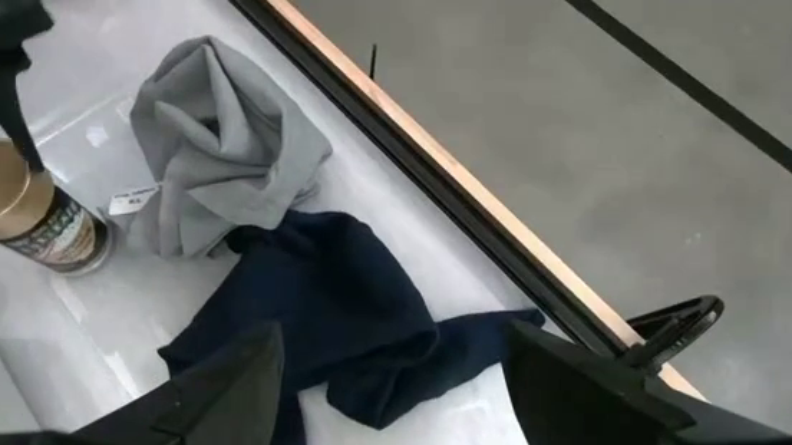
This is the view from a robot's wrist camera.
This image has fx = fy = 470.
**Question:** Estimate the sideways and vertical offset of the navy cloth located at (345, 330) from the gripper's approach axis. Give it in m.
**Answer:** Shift 0.016 m to the left and 0.093 m down.

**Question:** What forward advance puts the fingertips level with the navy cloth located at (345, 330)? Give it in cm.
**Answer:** 17.0 cm along the approach axis.

